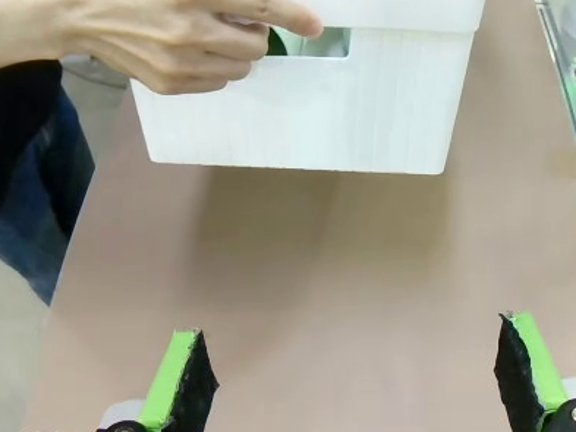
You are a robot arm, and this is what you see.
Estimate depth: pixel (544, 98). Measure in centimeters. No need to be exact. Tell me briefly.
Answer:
The distance between the lens and pixel (544, 98) is 63 centimeters.
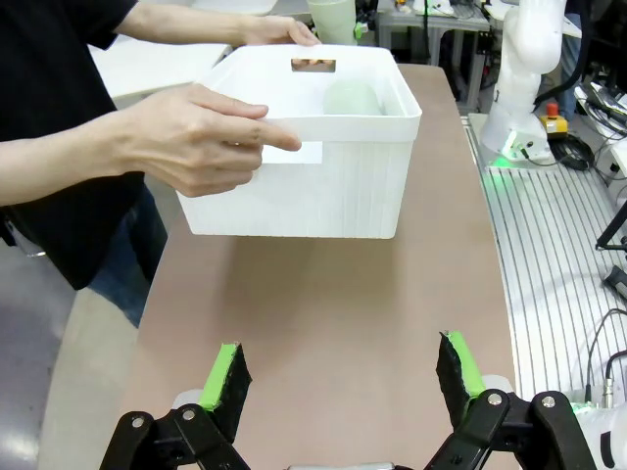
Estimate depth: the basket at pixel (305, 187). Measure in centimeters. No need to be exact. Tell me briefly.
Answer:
The distance between the lens and the basket at pixel (305, 187) is 36 centimeters.
